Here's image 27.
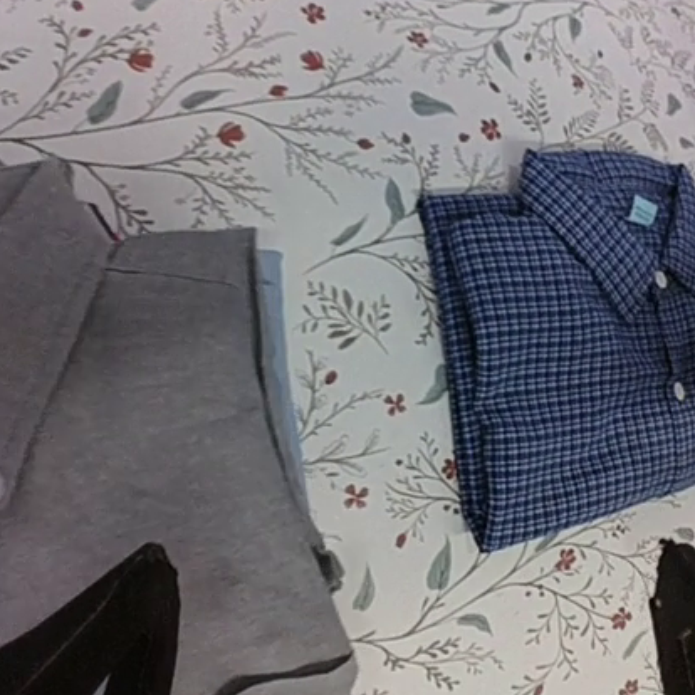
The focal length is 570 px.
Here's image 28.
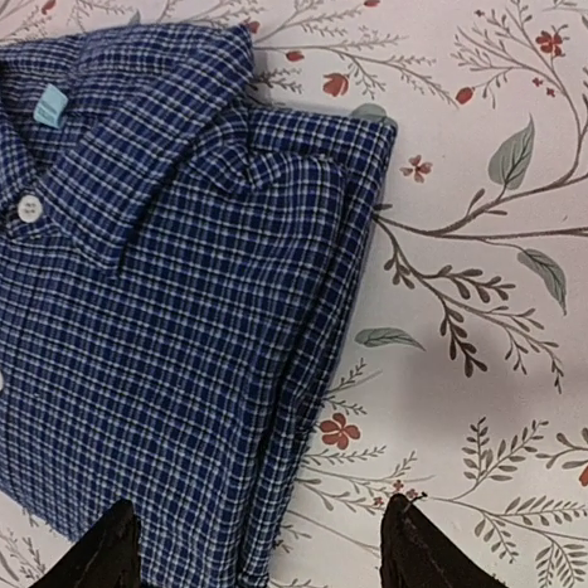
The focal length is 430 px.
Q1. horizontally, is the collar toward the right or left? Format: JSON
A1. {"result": "left"}

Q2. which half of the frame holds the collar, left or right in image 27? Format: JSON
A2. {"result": "right"}

